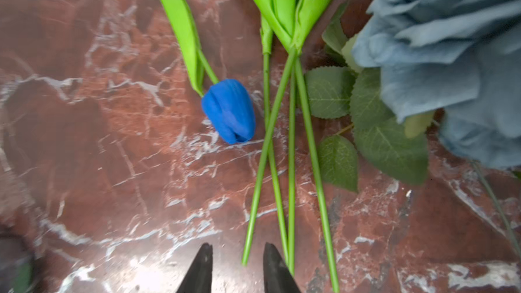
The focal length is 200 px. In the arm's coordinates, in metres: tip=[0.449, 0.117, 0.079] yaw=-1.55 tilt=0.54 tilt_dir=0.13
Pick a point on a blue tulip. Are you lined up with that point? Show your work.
Blue tulip: pixel (226, 101)
Spot straight below the gripper: (243, 211)
Offset right in the image ≈ -0.010 m
Offset up in the image ≈ 0.078 m
Image right, in the arm's axes = (cos(yaw), sin(yaw)) = (cos(-1.55), sin(-1.55)) = (0.021, -1.000)
Image up, in the arm's axes = (-sin(yaw), cos(yaw)) = (1.000, 0.021)
Move = offset right · image right + offset up · image up = -0.010 · (0.021, -1.000) + 0.078 · (1.000, 0.021) = (0.078, 0.012) m
Target = tip + move = (0.449, 0.117) + (0.078, 0.012) = (0.527, 0.129) m
Length of the move = √(0.078² + 0.012²) = 0.079 m
Lined up (within 0.02 m)? 0.079 ≥ 0.02, so no
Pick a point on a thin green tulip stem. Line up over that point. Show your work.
Thin green tulip stem: pixel (302, 88)
Spot straight below the gripper: (243, 211)
Offset right in the image ≈ 0.044 m
Offset up in the image ≈ 0.089 m
Image right, in the arm's axes = (cos(yaw), sin(yaw)) = (cos(-1.55), sin(-1.55)) = (0.021, -1.000)
Image up, in the arm's axes = (-sin(yaw), cos(yaw)) = (1.000, 0.021)
Move = offset right · image right + offset up · image up = 0.044 · (0.021, -1.000) + 0.089 · (1.000, 0.021) = (0.090, -0.042) m
Target = tip + move = (0.449, 0.117) + (0.090, -0.042) = (0.539, 0.075) m
Length of the move = √(0.090² + (-0.042)²) = 0.099 m
Lined up already (within 0.02 m)? 0.099 ≥ 0.02, so no
